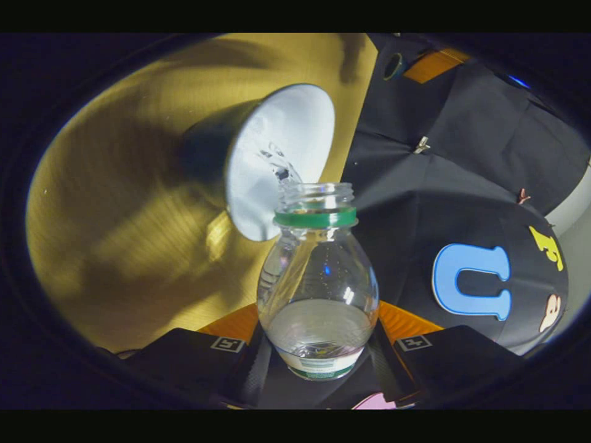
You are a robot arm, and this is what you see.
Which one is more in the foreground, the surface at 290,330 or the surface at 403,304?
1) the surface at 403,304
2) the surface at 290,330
2
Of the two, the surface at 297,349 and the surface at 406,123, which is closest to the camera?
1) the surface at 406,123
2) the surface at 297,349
2
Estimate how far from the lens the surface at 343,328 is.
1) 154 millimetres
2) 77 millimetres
2
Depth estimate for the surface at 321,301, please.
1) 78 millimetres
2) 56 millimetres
1
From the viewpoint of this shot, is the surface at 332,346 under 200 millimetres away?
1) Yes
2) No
1
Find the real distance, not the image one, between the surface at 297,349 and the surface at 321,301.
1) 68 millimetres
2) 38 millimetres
2
